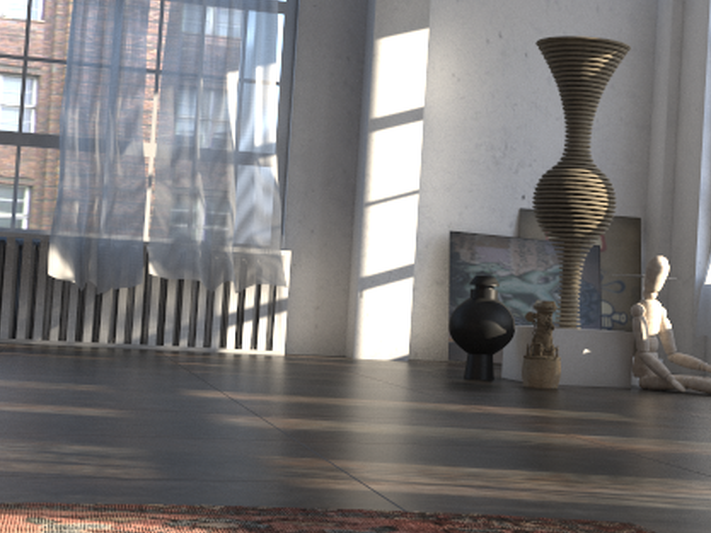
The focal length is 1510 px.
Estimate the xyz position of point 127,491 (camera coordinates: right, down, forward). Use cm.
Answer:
(-50, 50, 350)

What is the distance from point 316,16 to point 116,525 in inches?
413

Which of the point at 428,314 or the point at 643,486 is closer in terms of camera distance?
the point at 643,486

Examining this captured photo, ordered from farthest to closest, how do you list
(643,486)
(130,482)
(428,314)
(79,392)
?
(428,314) → (79,392) → (643,486) → (130,482)

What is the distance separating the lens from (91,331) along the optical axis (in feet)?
40.3

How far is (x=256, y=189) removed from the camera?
12312 millimetres

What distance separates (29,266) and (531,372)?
4.75 metres

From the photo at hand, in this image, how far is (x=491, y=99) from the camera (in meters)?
13.3

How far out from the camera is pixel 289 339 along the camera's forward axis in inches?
509

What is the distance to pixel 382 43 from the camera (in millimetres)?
12713

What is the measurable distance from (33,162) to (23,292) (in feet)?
3.56

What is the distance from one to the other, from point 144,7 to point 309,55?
1412 millimetres

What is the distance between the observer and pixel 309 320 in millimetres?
12955

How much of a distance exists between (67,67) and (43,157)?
0.75m

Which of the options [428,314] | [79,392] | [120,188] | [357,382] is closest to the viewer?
[79,392]

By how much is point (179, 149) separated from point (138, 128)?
1.17ft

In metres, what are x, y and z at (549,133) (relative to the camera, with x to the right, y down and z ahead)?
(1.73, -1.19, 13.37)

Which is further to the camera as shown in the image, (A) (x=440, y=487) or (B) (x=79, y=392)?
(B) (x=79, y=392)

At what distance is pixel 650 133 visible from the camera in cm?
1354

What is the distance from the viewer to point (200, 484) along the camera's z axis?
3678 mm

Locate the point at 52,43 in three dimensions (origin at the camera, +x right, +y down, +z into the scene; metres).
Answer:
(-2.41, -1.80, 12.57)

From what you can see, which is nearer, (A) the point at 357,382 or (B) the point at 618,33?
(A) the point at 357,382

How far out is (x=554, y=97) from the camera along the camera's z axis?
13377mm
